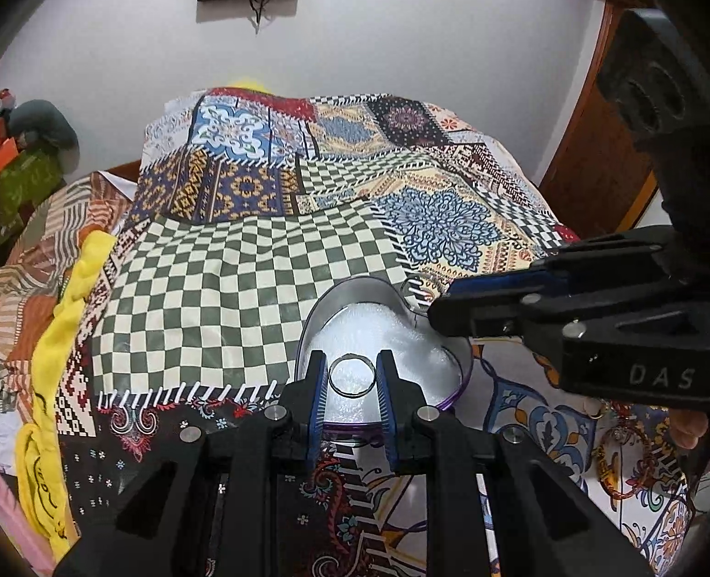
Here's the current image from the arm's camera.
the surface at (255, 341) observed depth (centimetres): 18.4
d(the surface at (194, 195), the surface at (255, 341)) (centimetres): 19.8
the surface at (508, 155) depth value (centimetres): 56.1
